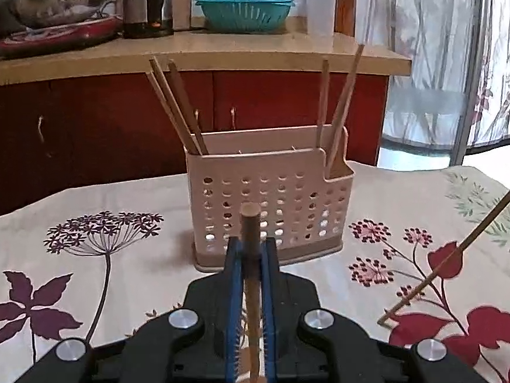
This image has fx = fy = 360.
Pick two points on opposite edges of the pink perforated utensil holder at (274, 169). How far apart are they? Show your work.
Actual size ≈ 17.6 cm
Edges: (190, 203), (350, 190)
Apparent size = sqrt((350 - 190)^2 + (203 - 190)^2) = 161 px
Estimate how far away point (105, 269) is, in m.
0.383
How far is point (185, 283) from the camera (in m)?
0.375
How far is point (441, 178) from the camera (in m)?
0.604
